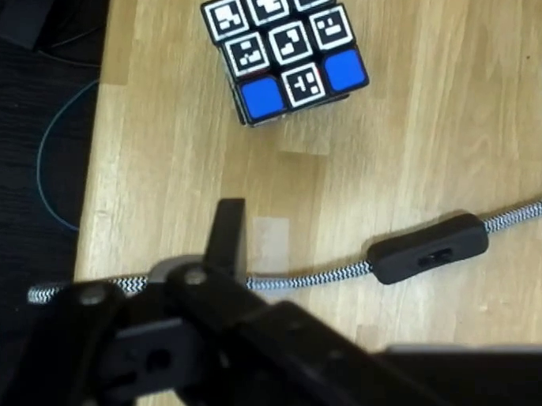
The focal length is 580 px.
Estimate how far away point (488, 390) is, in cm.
8.7
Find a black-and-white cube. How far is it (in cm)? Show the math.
Pixel: (288, 37)
Opposite edges: (283, 24), (295, 61)
Size in pixels = sqrt((295 - 283)**2 + (61 - 24)**2) = 39 px
Physical size ~ 1.6 cm
Distance = focal length * physical size / size in pixels = 580 * 1.6 / 39 = 23.8 cm
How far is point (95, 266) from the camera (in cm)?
29.5
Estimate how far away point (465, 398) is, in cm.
8.5
